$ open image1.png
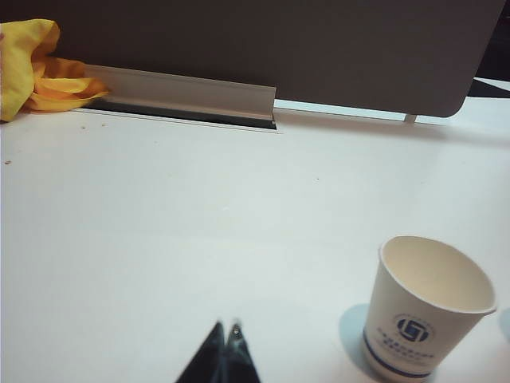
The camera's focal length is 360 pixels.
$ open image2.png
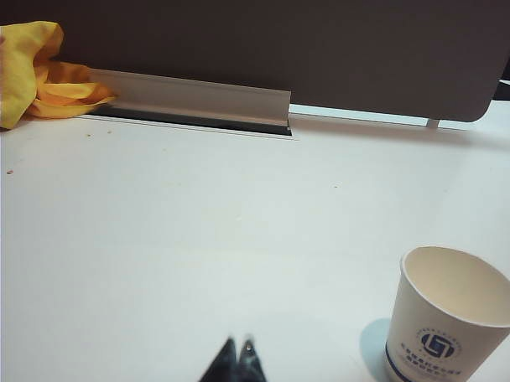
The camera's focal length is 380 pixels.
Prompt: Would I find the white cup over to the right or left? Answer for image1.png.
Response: right

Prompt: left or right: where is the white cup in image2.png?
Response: right

